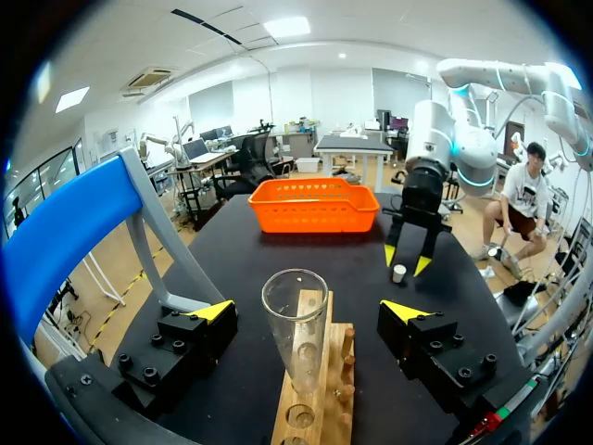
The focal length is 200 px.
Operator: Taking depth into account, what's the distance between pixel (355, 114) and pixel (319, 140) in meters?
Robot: 1.19 m.
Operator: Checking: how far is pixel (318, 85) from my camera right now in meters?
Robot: 3.92 m.
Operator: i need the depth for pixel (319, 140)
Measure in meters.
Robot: 4.62 m.
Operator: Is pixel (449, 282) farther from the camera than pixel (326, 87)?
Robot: No.
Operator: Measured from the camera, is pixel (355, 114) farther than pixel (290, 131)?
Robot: Yes.
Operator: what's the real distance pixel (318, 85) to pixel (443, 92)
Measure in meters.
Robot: 3.63 m.
